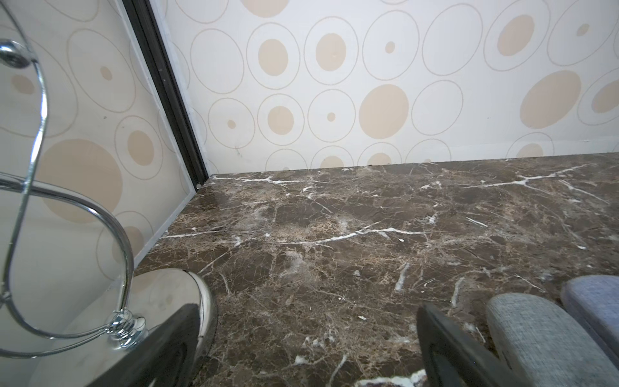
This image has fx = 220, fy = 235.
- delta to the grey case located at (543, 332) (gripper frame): 175 millimeters right, 70 millimeters down, 37 millimeters forward.
